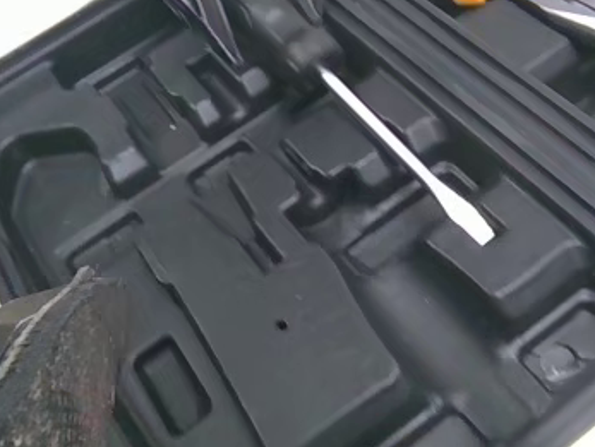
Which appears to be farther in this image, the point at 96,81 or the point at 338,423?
the point at 96,81

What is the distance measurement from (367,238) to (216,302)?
0.156 feet

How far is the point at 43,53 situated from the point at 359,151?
13.6cm

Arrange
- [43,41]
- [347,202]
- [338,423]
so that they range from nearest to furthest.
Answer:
1. [338,423]
2. [347,202]
3. [43,41]

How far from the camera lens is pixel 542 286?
6.85 inches

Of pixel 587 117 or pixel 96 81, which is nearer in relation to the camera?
pixel 587 117

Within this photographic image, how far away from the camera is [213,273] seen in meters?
0.198

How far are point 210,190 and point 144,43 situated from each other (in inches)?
3.39

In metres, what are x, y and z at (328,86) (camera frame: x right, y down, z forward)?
(0.010, -0.045, 0.223)

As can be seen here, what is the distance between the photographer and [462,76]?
8.41 inches

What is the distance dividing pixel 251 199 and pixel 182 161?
35 mm

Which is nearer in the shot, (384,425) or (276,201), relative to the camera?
(384,425)

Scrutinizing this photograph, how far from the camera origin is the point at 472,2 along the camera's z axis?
236 millimetres

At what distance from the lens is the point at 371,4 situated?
0.240 metres

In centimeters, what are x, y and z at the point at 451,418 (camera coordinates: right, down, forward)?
(3.8, 4.8, 16.3)

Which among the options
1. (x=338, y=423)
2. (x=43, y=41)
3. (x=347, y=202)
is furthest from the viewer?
(x=43, y=41)

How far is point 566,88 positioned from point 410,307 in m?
0.091

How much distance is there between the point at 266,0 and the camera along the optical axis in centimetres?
23.5

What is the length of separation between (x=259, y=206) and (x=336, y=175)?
2.6 cm

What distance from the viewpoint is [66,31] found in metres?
0.267

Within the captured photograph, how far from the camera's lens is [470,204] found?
0.191 meters

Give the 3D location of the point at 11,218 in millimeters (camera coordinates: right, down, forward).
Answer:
(-97, -2, 232)

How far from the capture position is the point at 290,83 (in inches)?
9.13
